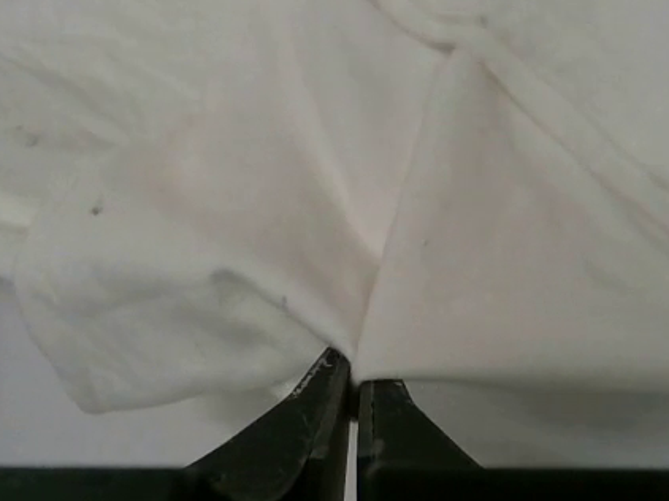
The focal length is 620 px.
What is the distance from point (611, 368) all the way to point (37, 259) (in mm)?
219

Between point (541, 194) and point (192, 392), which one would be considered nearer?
point (541, 194)

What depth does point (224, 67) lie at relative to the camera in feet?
0.893

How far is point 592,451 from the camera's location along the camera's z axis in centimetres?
20.1

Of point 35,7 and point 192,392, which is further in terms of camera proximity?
point 35,7

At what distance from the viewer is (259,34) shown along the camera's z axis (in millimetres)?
266

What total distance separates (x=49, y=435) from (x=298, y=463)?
307mm

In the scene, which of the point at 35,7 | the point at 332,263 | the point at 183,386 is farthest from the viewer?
the point at 35,7

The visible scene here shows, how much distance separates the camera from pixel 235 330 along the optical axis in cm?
22.7

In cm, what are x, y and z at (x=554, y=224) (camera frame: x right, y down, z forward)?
(7.3, -0.9, 20.3)

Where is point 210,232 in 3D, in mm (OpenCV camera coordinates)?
(-44, -6, 229)

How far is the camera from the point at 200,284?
8.87 inches

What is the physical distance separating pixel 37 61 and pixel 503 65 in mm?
228

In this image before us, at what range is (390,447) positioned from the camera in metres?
0.086

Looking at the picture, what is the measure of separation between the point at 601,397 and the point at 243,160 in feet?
0.511

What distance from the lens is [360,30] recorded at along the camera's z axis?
9.61 inches

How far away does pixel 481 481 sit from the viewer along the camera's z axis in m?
0.033

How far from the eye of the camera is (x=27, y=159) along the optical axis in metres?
0.300

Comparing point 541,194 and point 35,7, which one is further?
point 35,7

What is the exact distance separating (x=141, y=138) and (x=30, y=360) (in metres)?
0.154

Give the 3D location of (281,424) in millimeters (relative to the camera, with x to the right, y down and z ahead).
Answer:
(-8, 28, 98)

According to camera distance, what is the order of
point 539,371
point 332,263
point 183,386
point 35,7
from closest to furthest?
point 539,371 < point 332,263 < point 183,386 < point 35,7

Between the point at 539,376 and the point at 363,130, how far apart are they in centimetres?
10.8
